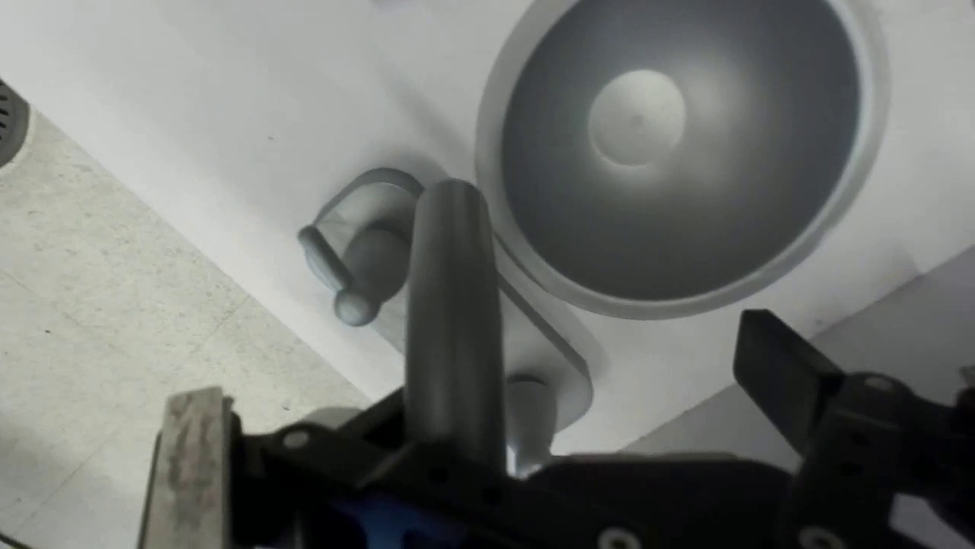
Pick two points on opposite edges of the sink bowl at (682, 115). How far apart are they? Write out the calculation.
Actual size ≈ 16.6 cm
Edge pixels: (476, 159), (873, 159)
Size in pixels = 873 - 476 = 397 px
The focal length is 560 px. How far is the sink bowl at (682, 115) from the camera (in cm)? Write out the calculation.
Depth = focal length · actual size / size in pixels = 560 · 16.6 / 397 = 23.4 cm
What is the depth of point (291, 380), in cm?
103.6
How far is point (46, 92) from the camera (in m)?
0.241
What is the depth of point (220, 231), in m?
0.266
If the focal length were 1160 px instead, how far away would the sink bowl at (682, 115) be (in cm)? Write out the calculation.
Depth = focal length · actual size / size in pixels = 1160 · 16.6 / 397 = 48.5 cm
